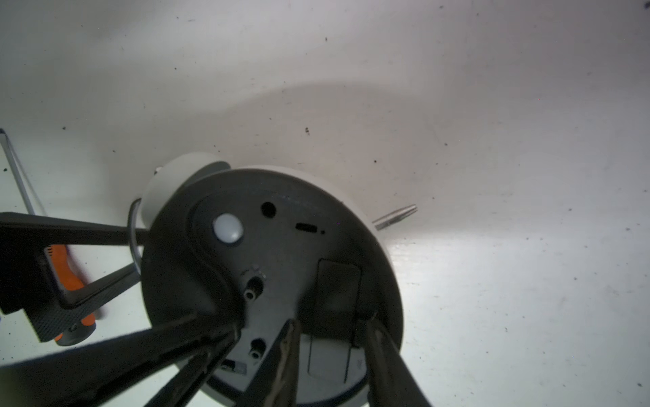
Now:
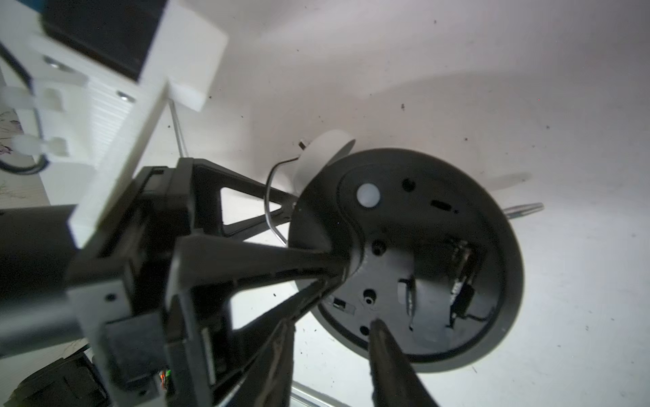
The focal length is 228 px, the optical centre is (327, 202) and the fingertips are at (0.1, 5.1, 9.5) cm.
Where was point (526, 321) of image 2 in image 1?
[455, 334]
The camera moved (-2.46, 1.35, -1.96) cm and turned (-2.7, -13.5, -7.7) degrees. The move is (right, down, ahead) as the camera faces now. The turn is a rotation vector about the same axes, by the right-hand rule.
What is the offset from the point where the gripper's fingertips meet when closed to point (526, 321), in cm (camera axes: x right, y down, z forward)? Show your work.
In image 1: (455, 334)
Lens distortion: small
Corrected for the turn = (455, 334) rotated by (2.7, 13.5, 7.7) degrees = (509, 363)
Shift in y = 363 - 321 = 42 px
Pixels from centre = 363 - 202 = 161 px
Depth = (focal length * move down - pixels from centre * move ahead) / shift = (228 * 1.35 - 161 * (-1.96)) / 42 = (307.8 - (-315.56)) / 42 = 623.36 / 42 = 14.8 cm
Right of the camera ~ 13.0 cm
Down from the camera ~ 7.3 cm
Offset = (right, down, depth) - fingertips = (13.0, 7.3, 14.8) - (0.1, 5.1, 9.5) = (12.9, 2.2, 5.3) cm
If I closed now, would that point be between the fingertips? no
